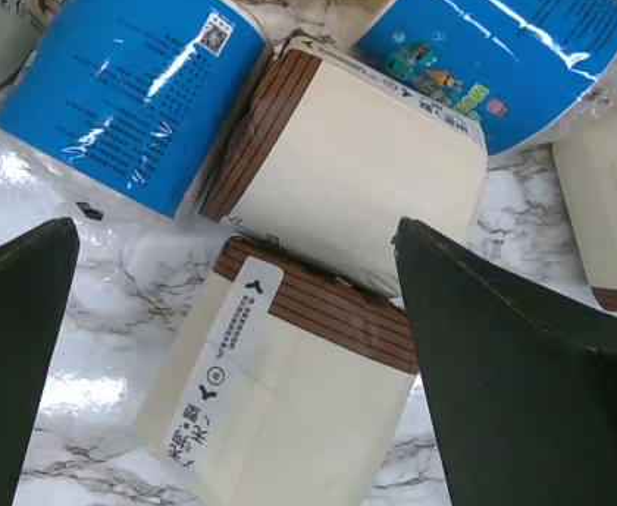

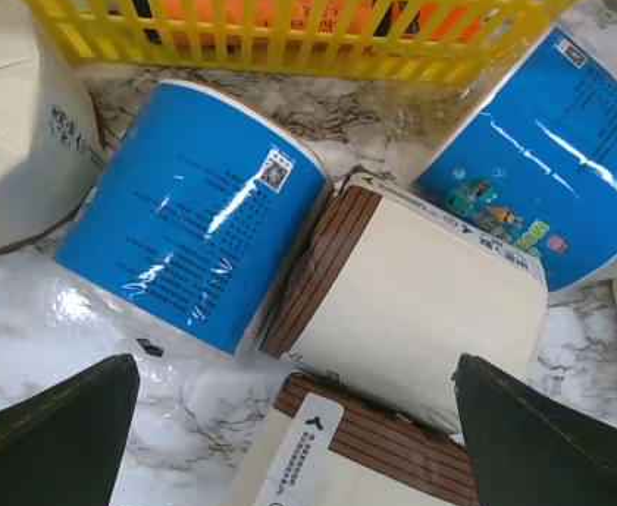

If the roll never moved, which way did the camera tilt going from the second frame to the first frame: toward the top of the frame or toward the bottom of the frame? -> toward the bottom of the frame
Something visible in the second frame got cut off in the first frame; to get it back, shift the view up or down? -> up
